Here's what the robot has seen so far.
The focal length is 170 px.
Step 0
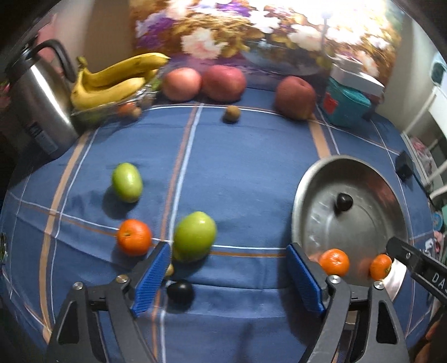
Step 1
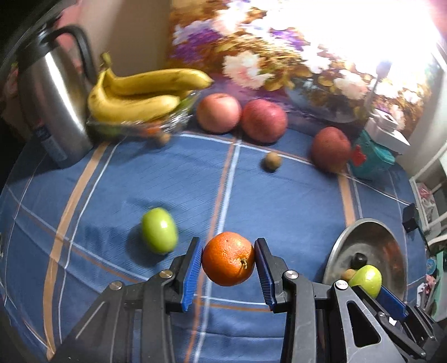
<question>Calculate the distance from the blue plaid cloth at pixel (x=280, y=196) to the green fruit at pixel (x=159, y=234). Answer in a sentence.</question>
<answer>The blue plaid cloth at pixel (x=280, y=196) and the green fruit at pixel (x=159, y=234) are 16.2 cm apart.</answer>
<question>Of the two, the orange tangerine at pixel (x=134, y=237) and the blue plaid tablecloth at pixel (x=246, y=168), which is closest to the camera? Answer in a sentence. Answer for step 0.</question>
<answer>The nearer to the camera, of the orange tangerine at pixel (x=134, y=237) and the blue plaid tablecloth at pixel (x=246, y=168), is the orange tangerine.</answer>
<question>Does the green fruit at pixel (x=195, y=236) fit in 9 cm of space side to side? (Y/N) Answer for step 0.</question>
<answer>Y.</answer>
